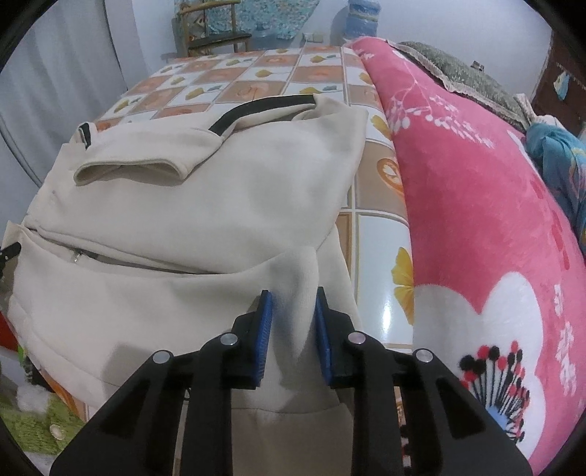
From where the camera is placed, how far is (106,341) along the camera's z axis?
0.375 feet

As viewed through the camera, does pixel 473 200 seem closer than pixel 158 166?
Yes

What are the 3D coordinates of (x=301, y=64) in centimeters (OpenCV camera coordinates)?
(2.4, -37.8, 37.1)

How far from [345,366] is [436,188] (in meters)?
0.175

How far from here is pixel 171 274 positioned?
0.460 feet

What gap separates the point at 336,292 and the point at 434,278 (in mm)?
81

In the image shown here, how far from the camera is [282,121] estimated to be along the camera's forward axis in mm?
213

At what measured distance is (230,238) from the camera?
0.138m

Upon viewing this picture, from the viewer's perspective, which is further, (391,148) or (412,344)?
(391,148)

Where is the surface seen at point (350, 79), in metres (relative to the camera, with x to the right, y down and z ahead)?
(0.109, -0.294, 0.320)

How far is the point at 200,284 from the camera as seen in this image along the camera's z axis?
13.1cm

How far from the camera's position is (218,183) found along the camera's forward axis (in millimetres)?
169

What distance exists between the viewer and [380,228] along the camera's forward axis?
15.4cm

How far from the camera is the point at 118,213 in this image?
0.159 m

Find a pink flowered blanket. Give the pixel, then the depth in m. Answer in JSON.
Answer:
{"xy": [476, 204], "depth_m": 0.146}

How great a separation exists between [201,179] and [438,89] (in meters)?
0.465

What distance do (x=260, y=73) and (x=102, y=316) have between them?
1.500 ft

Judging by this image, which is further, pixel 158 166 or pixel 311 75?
pixel 311 75
